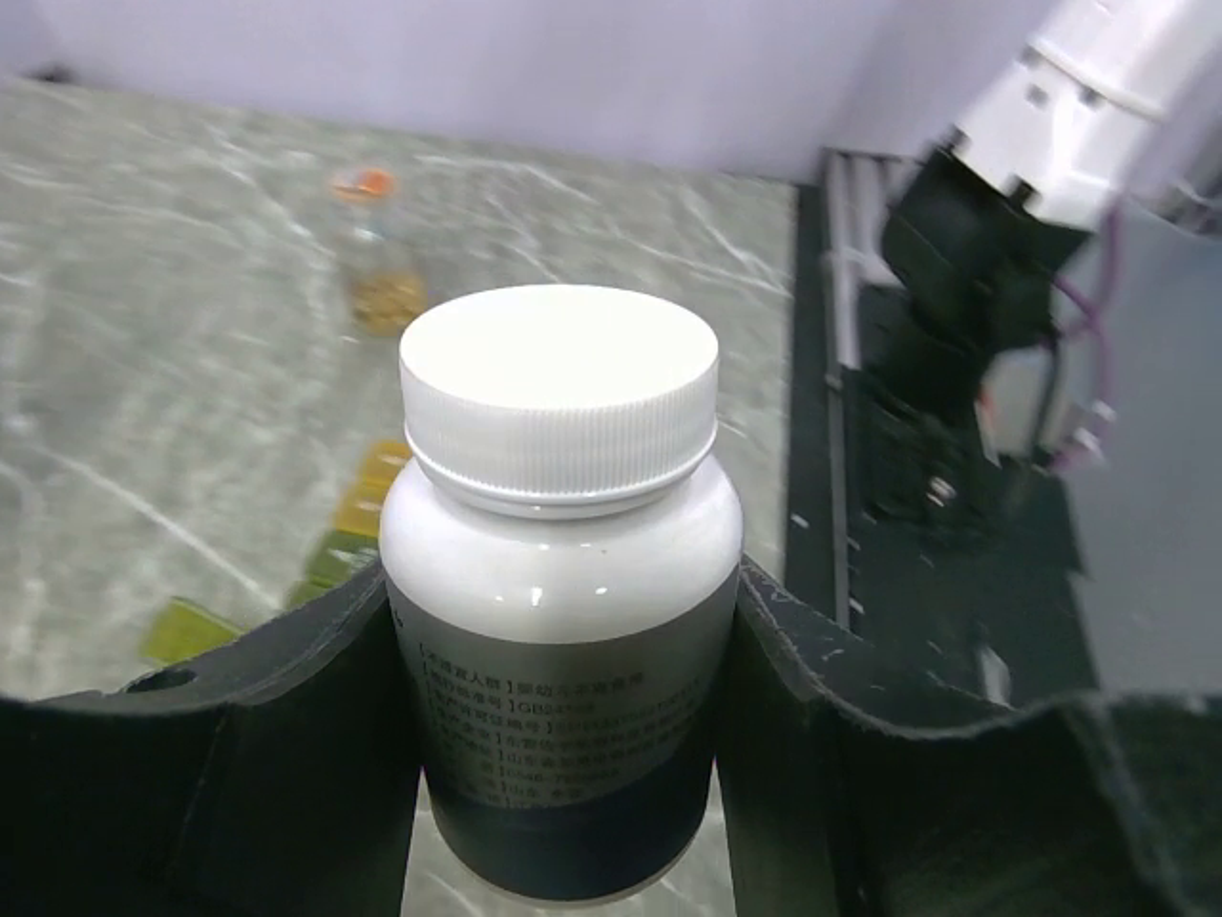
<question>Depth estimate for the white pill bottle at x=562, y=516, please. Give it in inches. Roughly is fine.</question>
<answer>roughly 3 inches</answer>
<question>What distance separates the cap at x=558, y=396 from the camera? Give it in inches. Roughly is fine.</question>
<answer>roughly 3 inches</answer>
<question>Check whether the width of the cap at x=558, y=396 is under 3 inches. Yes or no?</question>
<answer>yes</answer>
